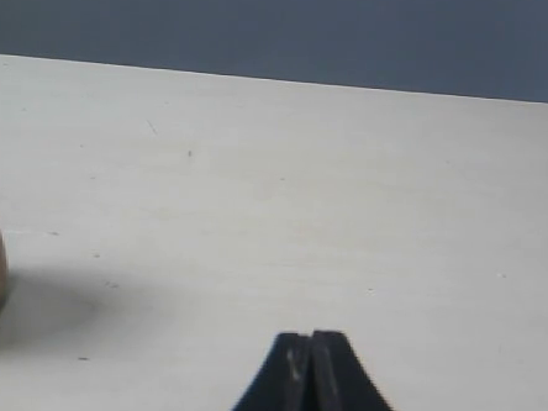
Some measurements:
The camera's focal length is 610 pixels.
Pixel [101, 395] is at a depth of 12.5 in.
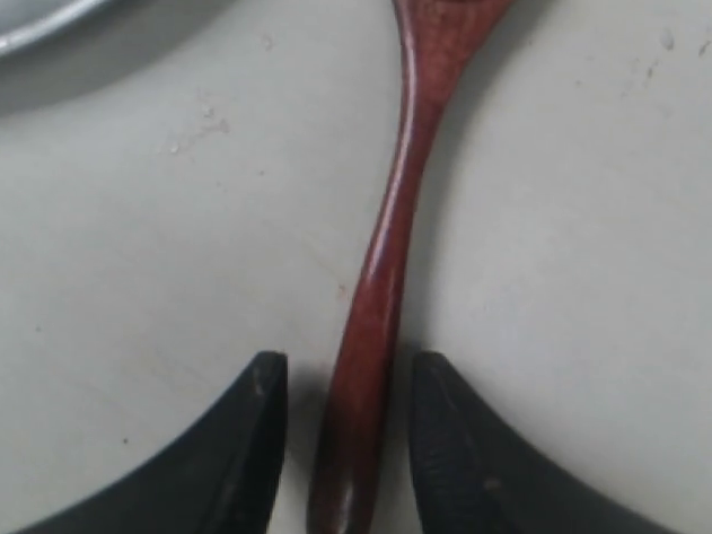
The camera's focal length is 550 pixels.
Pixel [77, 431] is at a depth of 5.2 in.
